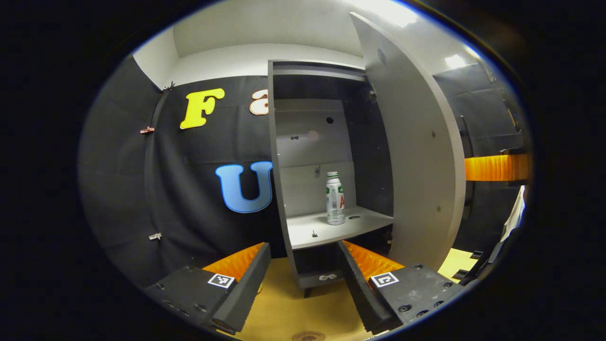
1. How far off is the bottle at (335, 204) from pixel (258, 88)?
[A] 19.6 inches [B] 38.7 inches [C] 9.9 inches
[B]
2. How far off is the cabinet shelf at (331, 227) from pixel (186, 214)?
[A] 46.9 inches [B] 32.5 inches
[B]
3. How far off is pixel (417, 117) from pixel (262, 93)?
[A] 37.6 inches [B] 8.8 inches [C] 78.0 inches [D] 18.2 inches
[A]
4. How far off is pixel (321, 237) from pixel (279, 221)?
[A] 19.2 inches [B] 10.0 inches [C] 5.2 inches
[A]
